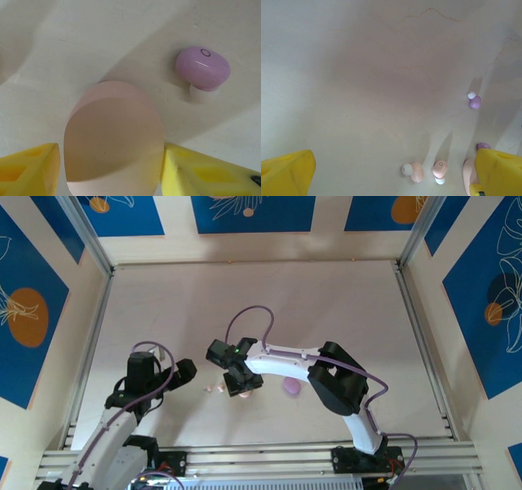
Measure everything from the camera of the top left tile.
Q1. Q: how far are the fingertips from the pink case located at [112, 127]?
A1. About 0.022 m

